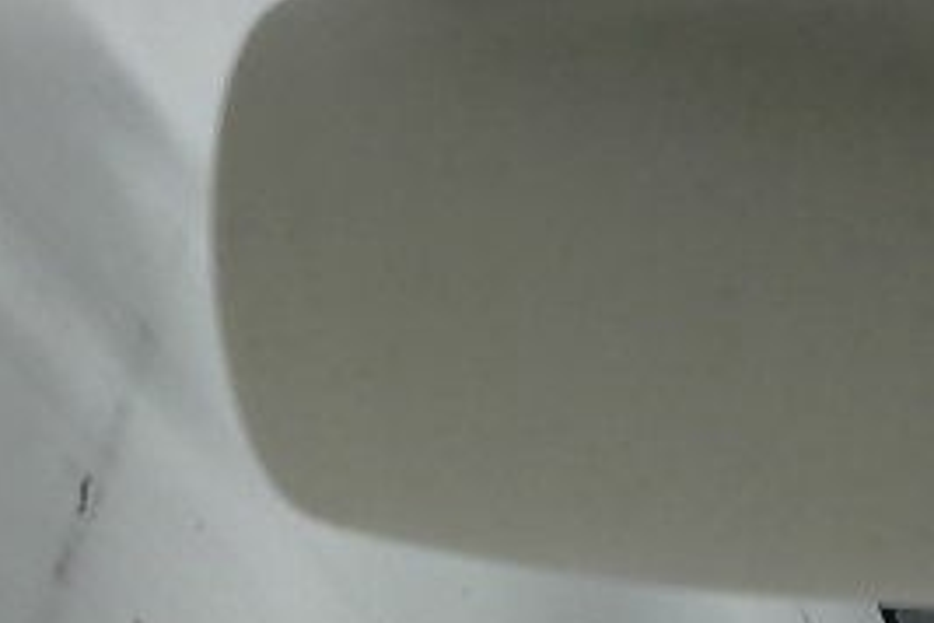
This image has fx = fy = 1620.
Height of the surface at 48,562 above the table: 0.0cm.
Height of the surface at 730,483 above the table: 14.1cm.
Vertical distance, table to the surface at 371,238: 11.5cm.
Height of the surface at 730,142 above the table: 14.7cm.
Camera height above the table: 16.9cm.
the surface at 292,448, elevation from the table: 10.1cm.
